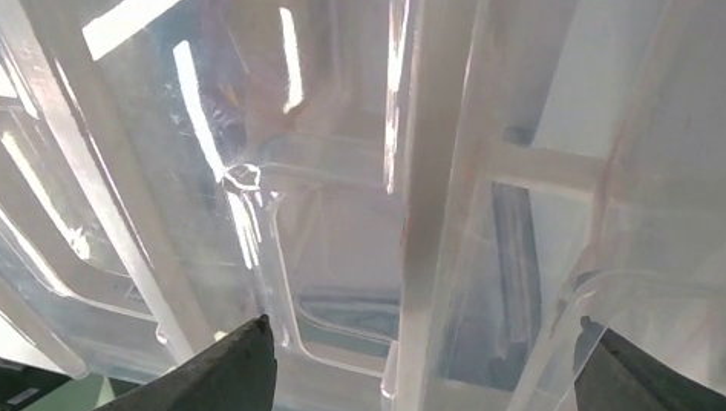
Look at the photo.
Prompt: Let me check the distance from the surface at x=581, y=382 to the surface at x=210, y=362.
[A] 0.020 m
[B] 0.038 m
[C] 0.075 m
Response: C

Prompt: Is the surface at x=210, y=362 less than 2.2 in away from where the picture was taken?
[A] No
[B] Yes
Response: A

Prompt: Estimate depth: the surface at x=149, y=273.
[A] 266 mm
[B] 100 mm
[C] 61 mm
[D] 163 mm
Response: D

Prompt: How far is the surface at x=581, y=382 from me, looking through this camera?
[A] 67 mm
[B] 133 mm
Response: B

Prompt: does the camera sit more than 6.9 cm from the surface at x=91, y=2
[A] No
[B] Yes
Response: B

